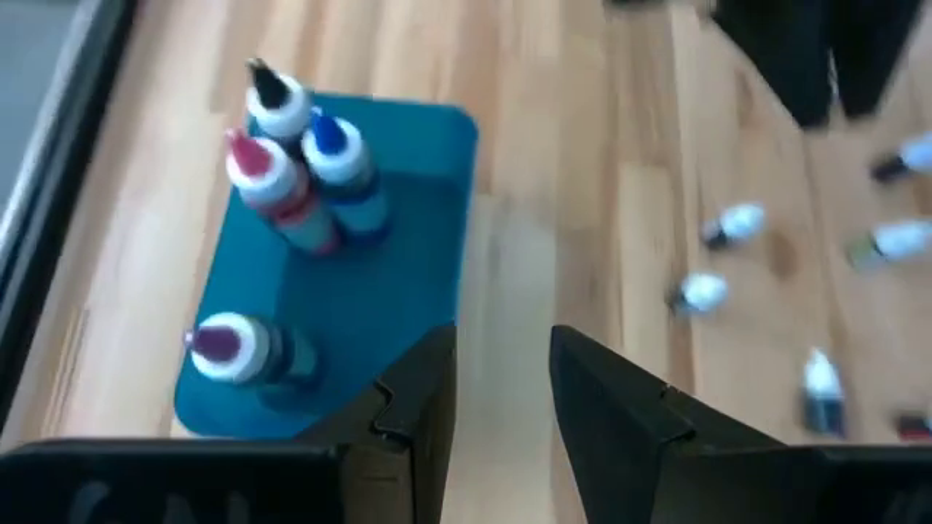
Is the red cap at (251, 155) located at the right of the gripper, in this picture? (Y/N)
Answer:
N
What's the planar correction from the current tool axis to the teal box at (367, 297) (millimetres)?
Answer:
The gripper should go 75mm to the left and 64mm down.
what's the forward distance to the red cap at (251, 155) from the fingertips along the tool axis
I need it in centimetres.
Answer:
Approx. 11.0cm.
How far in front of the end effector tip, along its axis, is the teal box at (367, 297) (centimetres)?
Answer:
Still 17.6cm.
